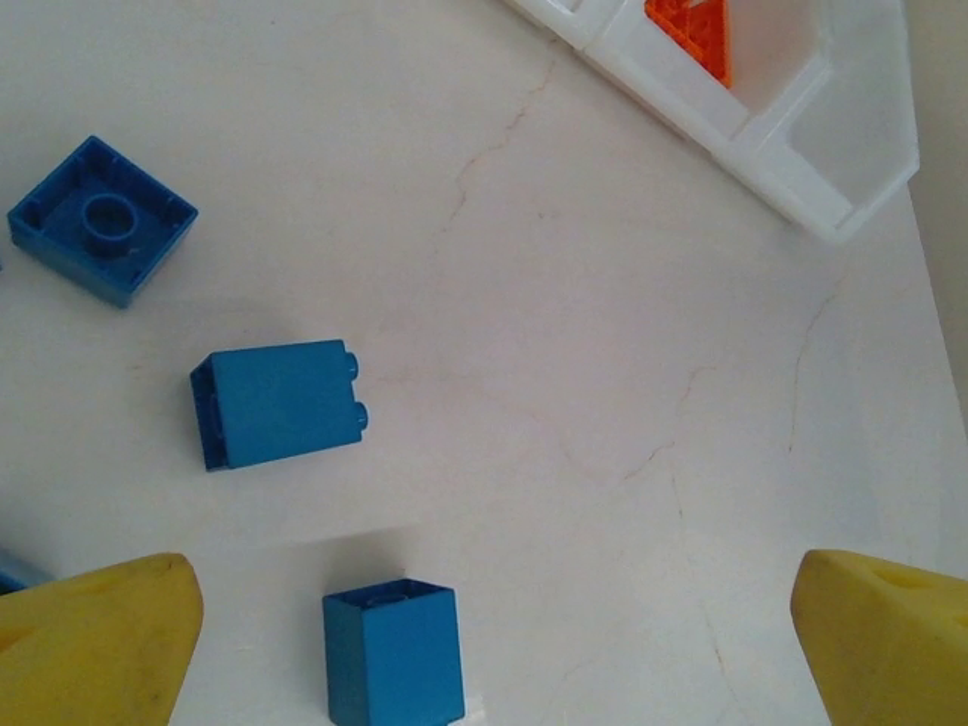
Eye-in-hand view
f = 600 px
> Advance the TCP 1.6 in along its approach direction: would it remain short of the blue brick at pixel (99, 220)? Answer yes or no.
yes
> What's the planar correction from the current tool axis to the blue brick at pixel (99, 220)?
left 108 mm / up 37 mm
